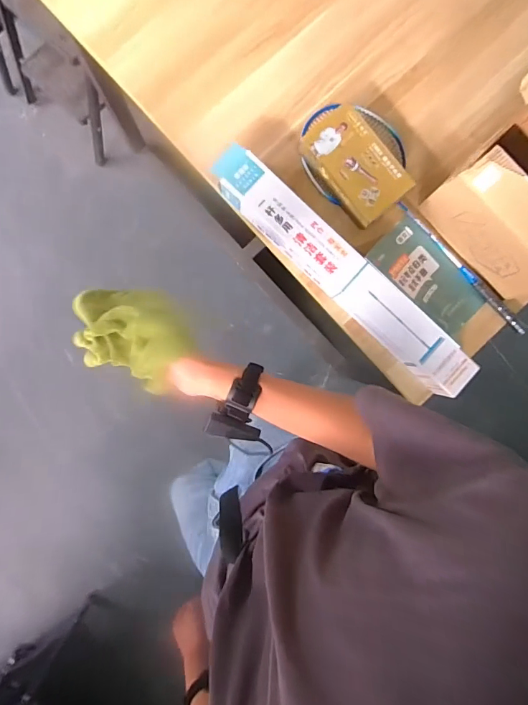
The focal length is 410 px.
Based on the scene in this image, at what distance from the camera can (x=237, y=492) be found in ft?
2.111

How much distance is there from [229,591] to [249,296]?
1201 millimetres

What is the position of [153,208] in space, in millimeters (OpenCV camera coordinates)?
(-426, -553, 1572)

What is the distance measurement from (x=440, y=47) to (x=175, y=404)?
1419mm

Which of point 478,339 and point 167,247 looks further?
point 167,247

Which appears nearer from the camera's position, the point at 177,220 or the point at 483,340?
the point at 483,340

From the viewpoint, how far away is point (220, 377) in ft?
1.643

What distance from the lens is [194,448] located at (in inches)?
68.24

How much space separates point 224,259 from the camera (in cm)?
153.3

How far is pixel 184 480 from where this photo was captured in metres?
0.965

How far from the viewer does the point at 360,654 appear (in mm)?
234

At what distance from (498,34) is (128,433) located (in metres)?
1.700

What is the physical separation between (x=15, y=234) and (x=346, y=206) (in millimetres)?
1361

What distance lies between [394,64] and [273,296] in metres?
0.799

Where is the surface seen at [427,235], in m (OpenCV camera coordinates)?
(0.353, -0.251, 0.880)

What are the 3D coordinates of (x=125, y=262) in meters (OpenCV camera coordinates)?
(-0.539, -0.352, 1.596)

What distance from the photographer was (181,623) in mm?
719

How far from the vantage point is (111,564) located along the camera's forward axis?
1.662 meters

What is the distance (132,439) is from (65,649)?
2.353ft

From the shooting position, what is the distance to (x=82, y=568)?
1.645 m

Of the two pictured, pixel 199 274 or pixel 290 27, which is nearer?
pixel 290 27
